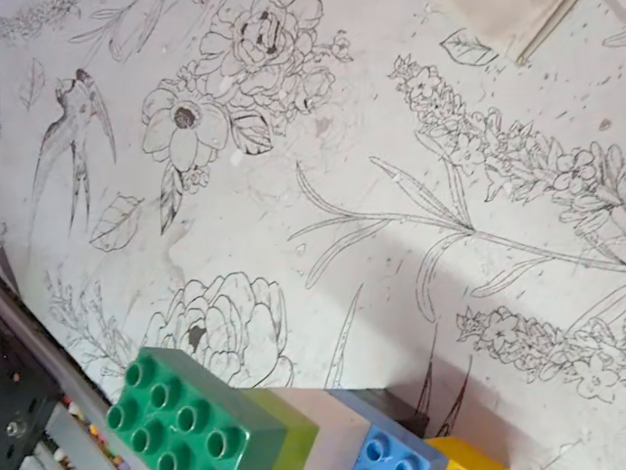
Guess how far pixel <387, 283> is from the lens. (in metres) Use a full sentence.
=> The photo places pixel <387, 283> at a depth of 0.345 m.
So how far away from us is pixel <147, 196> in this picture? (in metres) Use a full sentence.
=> The depth of pixel <147, 196> is 0.485 m.
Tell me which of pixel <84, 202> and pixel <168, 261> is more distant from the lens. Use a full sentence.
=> Comparing pixel <84, 202> with pixel <168, 261>, the object at greater depth is pixel <84, 202>.
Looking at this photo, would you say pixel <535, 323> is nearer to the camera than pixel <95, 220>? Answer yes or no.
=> yes
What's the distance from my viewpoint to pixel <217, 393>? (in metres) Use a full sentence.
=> The scene depth at pixel <217, 393> is 0.231 m.
